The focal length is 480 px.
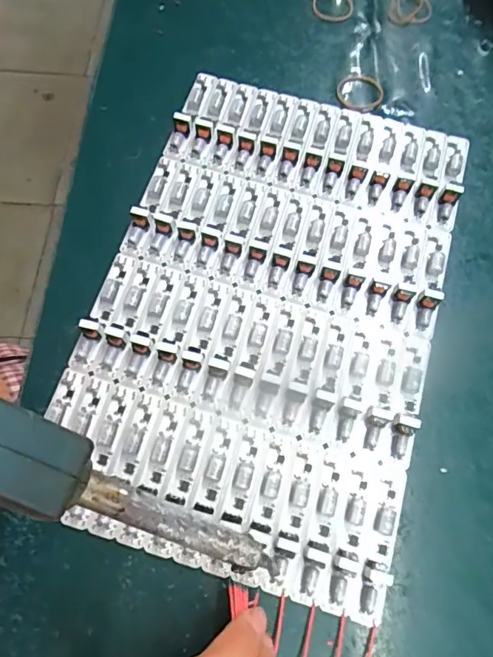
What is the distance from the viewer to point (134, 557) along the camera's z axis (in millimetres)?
242

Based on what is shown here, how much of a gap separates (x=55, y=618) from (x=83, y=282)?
0.175 meters

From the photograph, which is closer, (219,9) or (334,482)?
(334,482)

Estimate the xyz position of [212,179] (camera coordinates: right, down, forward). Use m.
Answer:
(-0.022, -0.096, 0.314)

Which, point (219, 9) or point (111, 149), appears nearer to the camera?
point (111, 149)

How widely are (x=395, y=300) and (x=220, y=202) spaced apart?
12.4 centimetres

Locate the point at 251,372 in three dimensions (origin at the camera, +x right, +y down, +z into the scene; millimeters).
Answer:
(3, 24, 260)

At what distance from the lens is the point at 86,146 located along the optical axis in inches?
12.72

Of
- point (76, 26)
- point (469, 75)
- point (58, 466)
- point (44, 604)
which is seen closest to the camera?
point (58, 466)

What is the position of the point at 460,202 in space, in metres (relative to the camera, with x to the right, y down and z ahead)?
(0.137, -0.081, 0.306)

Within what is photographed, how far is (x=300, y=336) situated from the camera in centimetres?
27.7

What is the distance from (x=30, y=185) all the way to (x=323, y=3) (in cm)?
99.7

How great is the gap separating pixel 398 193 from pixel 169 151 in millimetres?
151

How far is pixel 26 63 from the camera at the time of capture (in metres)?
1.234

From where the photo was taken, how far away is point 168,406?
0.873 ft

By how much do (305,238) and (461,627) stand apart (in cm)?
22.0

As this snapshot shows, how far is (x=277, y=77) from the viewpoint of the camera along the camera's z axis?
0.342m

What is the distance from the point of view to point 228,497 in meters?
0.251

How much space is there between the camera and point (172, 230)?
0.296m

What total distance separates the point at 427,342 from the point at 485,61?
22.8cm

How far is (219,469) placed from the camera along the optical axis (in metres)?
0.248

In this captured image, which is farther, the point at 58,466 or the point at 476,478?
the point at 476,478

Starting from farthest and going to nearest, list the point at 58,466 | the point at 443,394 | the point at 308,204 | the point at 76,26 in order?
the point at 76,26
the point at 308,204
the point at 443,394
the point at 58,466
